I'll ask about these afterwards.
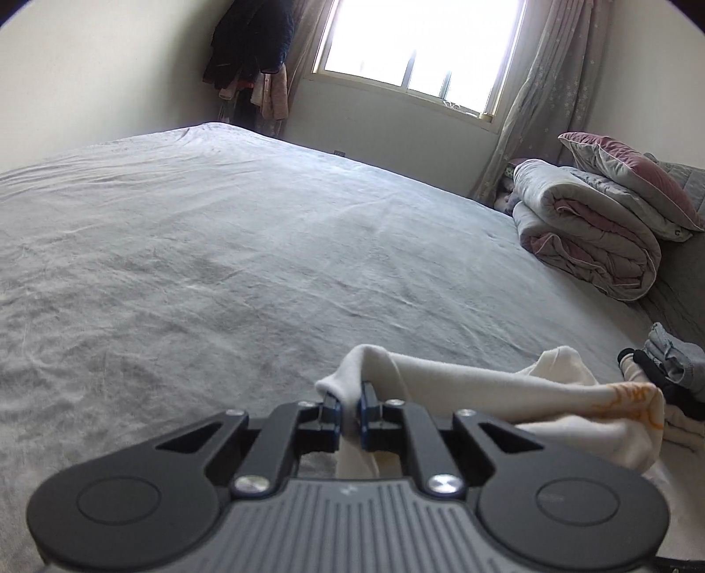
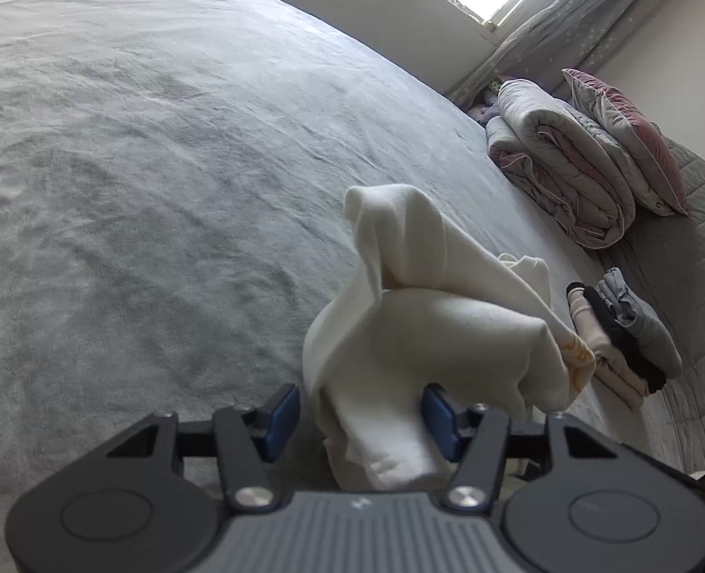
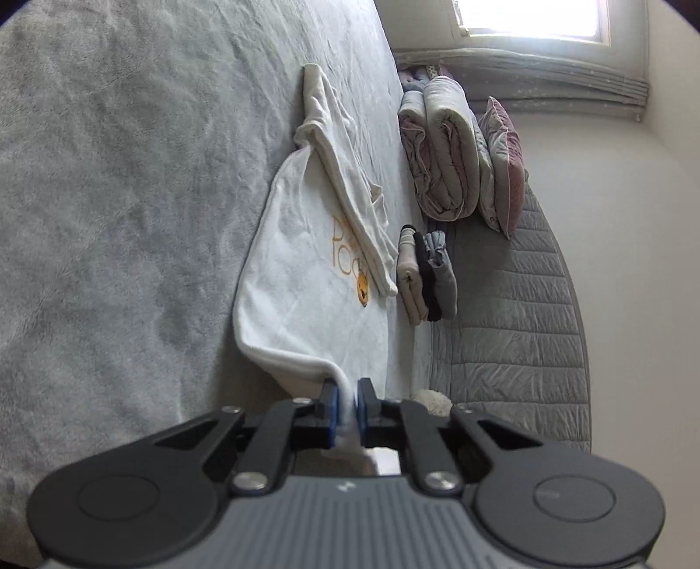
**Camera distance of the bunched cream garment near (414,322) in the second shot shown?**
14.1 centimetres

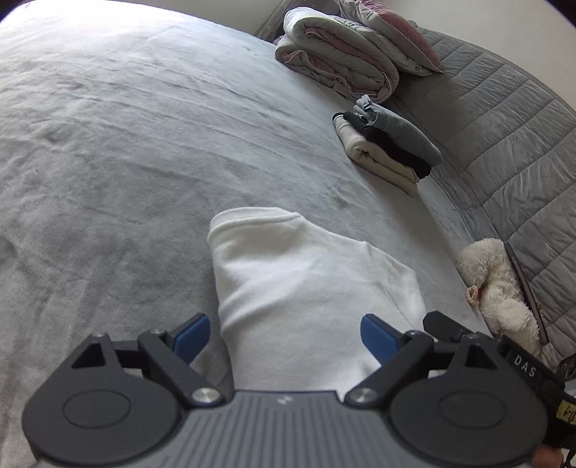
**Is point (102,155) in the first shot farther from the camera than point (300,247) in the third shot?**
yes

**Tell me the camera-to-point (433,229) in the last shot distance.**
51.2 centimetres

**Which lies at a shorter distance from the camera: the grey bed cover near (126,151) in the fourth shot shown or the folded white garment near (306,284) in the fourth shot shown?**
the folded white garment

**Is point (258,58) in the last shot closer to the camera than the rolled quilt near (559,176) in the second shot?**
yes

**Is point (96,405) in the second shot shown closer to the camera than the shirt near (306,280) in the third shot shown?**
yes

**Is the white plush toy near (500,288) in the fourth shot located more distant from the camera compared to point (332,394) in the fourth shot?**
yes

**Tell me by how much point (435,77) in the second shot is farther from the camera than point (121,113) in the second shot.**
181.7 centimetres

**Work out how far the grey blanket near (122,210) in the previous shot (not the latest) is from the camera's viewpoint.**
10.9 centimetres

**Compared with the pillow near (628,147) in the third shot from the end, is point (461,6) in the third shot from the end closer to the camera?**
no

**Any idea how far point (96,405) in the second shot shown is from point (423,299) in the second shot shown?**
14.3 centimetres

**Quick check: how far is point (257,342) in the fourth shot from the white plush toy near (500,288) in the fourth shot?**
55.6 centimetres

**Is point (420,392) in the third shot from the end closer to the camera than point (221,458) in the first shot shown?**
no

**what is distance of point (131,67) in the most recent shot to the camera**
31.2 centimetres

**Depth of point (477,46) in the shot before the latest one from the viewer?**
169.8 centimetres

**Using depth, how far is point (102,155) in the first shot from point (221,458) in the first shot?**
102.9 centimetres

